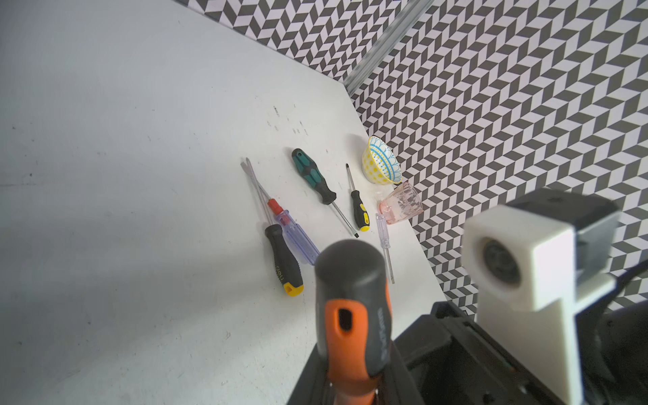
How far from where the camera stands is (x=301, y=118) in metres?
0.486

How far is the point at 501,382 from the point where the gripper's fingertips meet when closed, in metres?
0.075

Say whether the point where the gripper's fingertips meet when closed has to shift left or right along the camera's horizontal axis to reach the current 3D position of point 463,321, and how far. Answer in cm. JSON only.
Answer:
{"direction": "right", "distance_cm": 7.5}

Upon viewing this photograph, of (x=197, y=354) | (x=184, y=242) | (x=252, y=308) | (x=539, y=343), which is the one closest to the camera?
(x=539, y=343)

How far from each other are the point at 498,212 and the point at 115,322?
27.1cm

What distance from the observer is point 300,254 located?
33.3cm

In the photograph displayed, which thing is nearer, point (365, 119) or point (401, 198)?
point (401, 198)

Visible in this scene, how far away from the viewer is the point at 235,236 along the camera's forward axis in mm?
274

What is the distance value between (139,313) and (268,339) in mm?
122

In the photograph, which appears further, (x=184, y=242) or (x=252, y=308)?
(x=252, y=308)

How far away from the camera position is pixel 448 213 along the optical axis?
640mm

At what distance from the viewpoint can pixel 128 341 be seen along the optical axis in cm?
17.8

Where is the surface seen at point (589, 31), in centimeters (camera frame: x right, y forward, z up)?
(48.6, 44.2, 34.0)

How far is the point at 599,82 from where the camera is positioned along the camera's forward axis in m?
0.446

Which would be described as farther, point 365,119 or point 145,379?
point 365,119

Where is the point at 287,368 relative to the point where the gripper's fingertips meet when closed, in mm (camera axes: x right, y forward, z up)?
(-60, 159, -111)

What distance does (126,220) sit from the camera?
208 millimetres

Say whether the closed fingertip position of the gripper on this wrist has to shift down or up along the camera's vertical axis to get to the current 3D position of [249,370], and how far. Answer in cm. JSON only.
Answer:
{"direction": "down", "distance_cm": 9.6}

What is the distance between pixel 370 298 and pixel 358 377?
0.085 feet

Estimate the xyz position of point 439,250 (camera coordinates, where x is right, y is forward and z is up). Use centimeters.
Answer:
(29.0, 66.4, -9.7)

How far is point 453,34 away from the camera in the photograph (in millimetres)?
576

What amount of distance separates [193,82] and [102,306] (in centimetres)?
28.8

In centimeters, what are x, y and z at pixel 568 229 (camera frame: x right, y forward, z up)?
(7.7, 7.7, -0.4)

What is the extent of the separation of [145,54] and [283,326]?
0.367 meters

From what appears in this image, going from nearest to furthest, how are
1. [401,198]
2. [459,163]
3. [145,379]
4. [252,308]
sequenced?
[145,379] < [252,308] < [401,198] < [459,163]

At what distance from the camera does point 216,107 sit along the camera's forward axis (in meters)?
0.336

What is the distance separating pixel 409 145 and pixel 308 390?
2.292ft
